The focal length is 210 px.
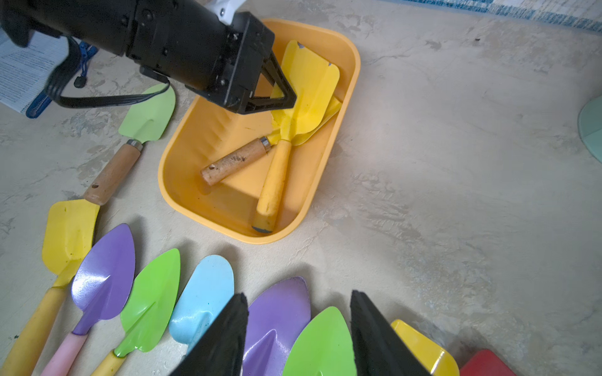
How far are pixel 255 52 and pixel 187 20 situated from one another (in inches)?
1.95

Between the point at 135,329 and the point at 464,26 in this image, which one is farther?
the point at 464,26

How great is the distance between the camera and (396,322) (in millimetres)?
202

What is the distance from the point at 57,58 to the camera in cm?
38.3

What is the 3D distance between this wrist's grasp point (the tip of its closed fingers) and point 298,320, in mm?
147

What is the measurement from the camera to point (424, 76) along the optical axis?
308 mm

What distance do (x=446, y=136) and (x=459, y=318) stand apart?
199 mm

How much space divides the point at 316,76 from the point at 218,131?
0.471 feet

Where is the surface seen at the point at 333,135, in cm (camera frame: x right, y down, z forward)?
(3.7, -4.9, 21.9)

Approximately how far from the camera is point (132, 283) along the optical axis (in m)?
0.248

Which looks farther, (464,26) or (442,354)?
(464,26)

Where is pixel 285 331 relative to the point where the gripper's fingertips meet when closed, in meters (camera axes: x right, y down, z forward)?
(-0.012, 0.091, 0.125)

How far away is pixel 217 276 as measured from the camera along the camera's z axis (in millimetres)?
236

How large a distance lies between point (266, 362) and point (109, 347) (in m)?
0.181

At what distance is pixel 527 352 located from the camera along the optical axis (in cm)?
20.2

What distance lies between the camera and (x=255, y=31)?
16.2 centimetres

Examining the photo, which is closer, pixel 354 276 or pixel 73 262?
pixel 354 276

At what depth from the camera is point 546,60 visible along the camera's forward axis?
0.976ft

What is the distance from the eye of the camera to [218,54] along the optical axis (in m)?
0.167

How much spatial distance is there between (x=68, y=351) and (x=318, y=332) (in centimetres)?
26.8

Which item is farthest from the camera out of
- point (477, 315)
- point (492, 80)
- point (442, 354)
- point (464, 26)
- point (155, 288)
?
point (464, 26)

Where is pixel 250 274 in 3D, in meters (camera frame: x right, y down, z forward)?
(-0.054, 0.096, 0.247)

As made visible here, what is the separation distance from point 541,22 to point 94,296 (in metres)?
0.709

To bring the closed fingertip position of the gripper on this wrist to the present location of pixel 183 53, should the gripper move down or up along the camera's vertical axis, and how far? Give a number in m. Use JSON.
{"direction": "up", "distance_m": 0.140}

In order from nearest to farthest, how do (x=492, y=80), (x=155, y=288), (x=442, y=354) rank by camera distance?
(x=442, y=354) < (x=155, y=288) < (x=492, y=80)

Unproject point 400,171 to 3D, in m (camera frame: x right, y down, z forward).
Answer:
(0.131, -0.017, 0.267)

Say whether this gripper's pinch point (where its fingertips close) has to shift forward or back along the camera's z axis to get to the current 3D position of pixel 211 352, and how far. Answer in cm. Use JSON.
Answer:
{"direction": "back", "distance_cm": 3.2}
